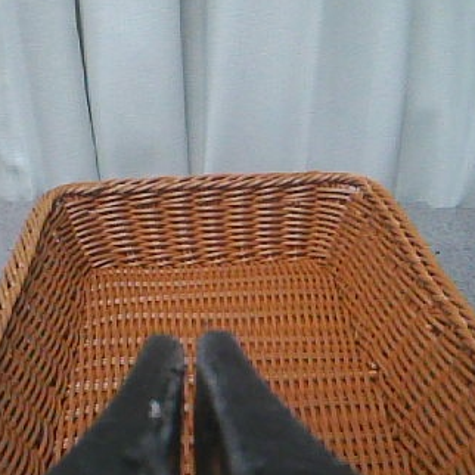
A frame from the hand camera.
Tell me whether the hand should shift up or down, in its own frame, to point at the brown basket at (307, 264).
down
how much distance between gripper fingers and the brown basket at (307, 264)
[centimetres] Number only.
40.8
